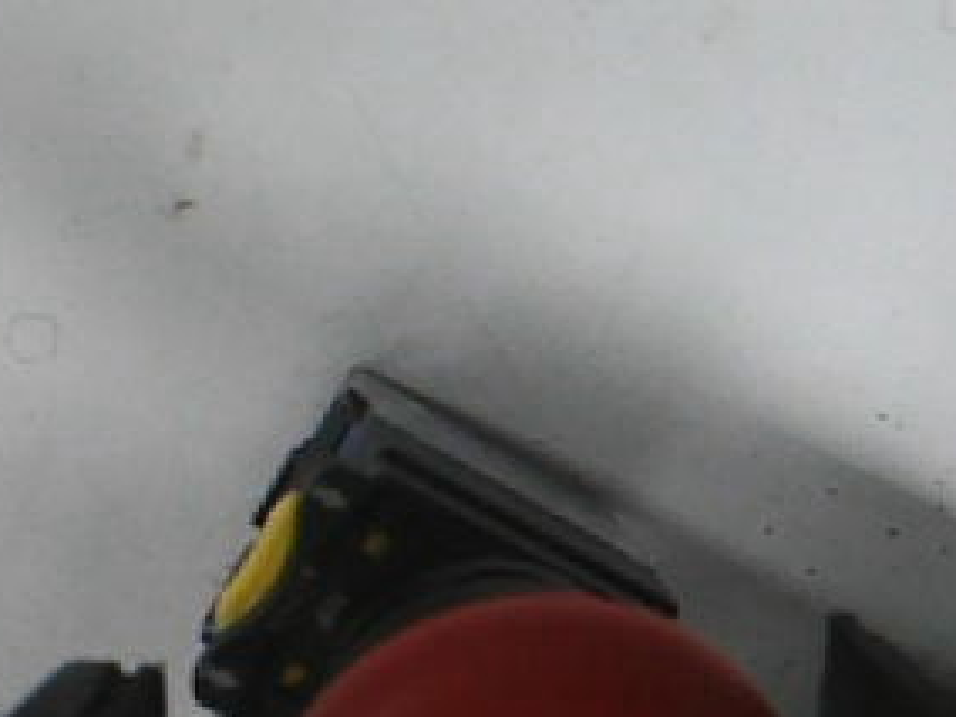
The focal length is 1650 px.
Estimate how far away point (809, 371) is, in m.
0.185
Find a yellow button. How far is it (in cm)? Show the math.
Location: (267, 560)
Edge pixels: (226, 629), (302, 498)
Span in the image = sqrt((302 - 226)**2 + (629 - 498)**2) = 151 px
Physical span ~ 1.3 cm
Distance from the camera = focal length * physical span / span in the image = 1650 * 1.3 / 151 = 14.2 cm
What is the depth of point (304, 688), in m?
0.144
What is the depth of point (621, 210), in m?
0.178
